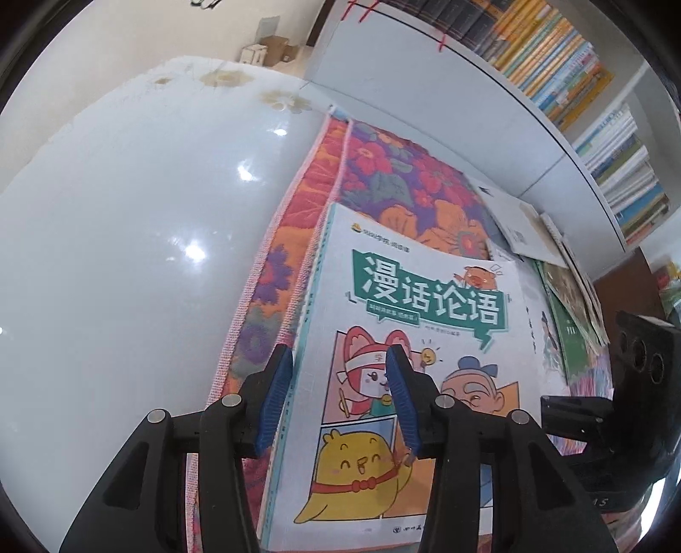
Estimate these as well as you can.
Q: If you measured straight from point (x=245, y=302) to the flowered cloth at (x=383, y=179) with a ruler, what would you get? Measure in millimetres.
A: 178 millimetres
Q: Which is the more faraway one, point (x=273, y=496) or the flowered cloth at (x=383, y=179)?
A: The flowered cloth at (x=383, y=179)
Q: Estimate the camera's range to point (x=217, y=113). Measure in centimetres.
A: 23.0 centimetres
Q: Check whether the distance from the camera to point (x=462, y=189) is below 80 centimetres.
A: Yes
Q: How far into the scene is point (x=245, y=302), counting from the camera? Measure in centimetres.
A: 14.7 centimetres
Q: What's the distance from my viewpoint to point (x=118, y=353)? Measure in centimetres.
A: 10.7 centimetres
